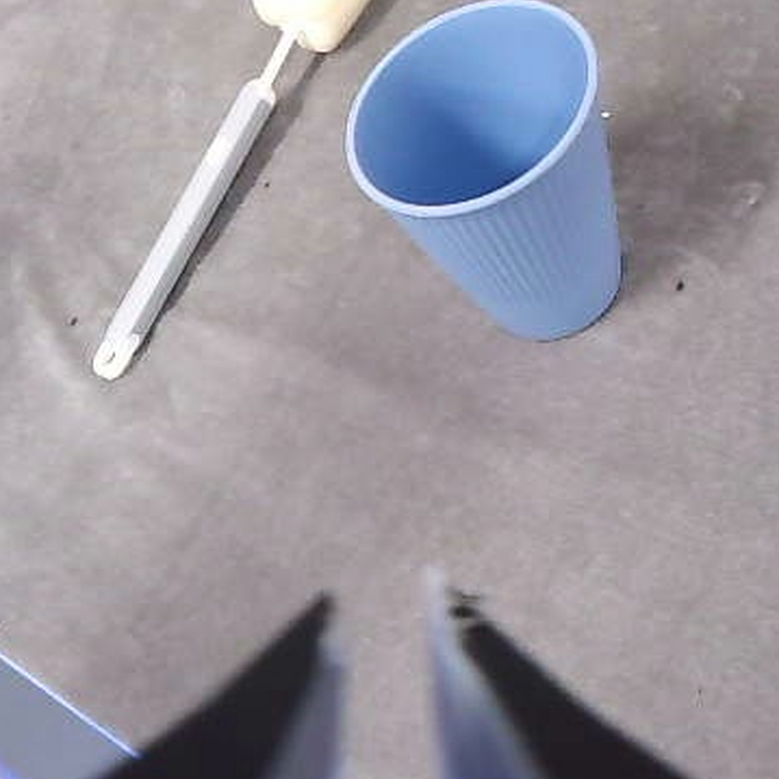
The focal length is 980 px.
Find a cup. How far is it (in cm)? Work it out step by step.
Position in the image: (474, 126)
Edges: (459, 10), (500, 324)
Size in the image = √((500 − 459)² + (324 − 10)²) = 317 px
True size ≈ 11.4 cm
Depth = focal length × true size ÷ size in the image = 980 × 11.4 ÷ 317 = 35.2 cm
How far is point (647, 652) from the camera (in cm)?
32.6
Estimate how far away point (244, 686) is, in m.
0.10
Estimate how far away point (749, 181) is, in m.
0.38
